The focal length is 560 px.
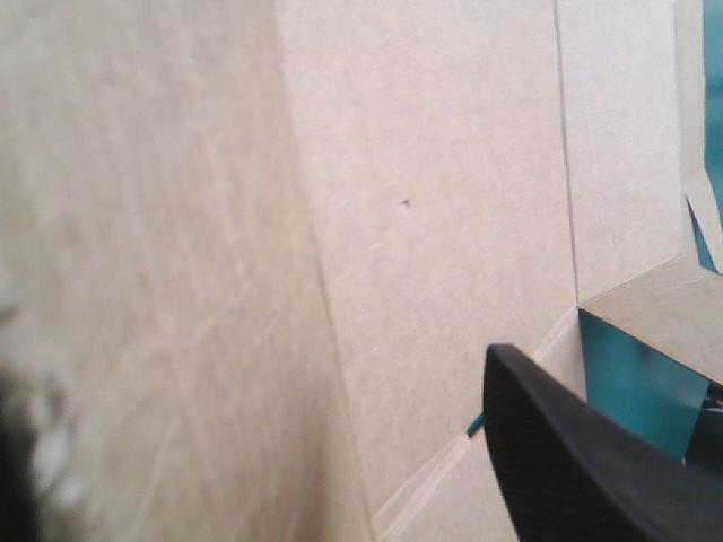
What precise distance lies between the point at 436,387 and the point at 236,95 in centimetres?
11.5

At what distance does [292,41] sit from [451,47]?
69mm

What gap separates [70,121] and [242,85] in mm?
36

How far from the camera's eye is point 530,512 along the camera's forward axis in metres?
0.094

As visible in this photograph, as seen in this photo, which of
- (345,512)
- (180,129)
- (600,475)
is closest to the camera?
(600,475)

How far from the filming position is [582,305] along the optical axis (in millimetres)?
278

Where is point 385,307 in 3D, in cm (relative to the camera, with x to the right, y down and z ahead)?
(0.8, 1.8, 15.8)

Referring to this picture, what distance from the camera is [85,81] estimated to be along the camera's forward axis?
0.298 feet

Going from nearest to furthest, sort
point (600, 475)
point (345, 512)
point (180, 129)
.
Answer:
1. point (600, 475)
2. point (180, 129)
3. point (345, 512)

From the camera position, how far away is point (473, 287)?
0.643 ft

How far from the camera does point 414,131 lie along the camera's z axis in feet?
0.532

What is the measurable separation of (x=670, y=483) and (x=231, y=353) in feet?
0.259

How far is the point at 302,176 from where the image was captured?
0.129 m

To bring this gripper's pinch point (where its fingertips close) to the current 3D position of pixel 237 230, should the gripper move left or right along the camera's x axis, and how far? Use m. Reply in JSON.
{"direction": "left", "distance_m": 0.026}

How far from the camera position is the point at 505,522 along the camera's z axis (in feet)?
0.760

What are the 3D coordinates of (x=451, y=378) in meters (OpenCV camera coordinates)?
(0.032, 0.046, 0.189)

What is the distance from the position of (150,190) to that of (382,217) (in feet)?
0.227

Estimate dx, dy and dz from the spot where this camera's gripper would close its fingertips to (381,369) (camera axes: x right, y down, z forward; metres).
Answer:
(0.005, 0.005, 0.038)

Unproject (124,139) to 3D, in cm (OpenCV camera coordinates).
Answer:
(-4.0, -1.8, 9.7)

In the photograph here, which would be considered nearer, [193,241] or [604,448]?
[604,448]

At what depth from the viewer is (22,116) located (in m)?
0.085

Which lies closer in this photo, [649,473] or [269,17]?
[649,473]

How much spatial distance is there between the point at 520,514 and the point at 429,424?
0.269 feet

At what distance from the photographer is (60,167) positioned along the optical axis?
8.9cm

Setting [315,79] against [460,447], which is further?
[460,447]

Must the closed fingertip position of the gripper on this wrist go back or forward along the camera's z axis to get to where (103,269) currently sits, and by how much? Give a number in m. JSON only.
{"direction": "back", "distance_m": 0.025}

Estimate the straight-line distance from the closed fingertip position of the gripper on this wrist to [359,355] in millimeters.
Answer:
30
